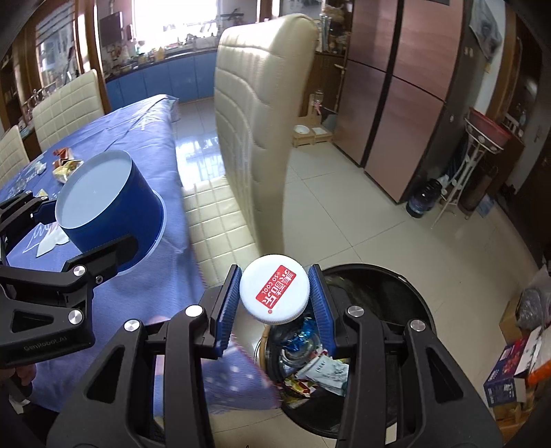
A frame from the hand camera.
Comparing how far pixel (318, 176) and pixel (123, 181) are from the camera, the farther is pixel (318, 176).
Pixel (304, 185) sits 140 cm from the camera.
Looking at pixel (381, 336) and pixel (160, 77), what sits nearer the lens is pixel (381, 336).
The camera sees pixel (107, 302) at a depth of 14 cm.
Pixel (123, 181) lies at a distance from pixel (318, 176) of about 145 cm.
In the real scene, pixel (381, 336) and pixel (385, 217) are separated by 136 cm, point to point.
